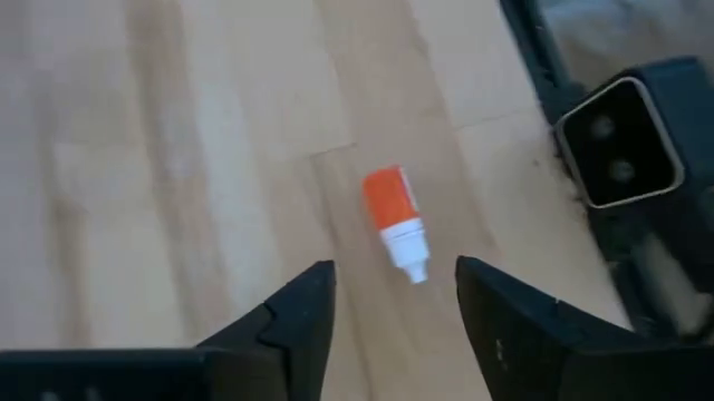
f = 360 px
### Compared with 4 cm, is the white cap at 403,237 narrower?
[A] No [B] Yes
B

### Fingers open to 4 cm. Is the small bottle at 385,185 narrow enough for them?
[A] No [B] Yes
B

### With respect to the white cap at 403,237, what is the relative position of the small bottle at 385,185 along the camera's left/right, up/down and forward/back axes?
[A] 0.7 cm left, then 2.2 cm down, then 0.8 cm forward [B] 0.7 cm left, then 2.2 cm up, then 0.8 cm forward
B

